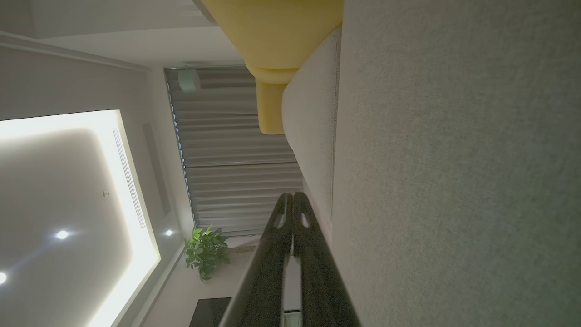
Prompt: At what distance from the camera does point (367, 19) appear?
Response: 0.25 m

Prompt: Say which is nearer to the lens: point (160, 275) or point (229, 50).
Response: point (229, 50)

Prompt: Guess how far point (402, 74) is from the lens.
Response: 0.18 m

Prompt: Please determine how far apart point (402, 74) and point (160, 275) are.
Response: 4.08 m

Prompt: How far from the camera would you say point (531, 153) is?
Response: 0.10 m

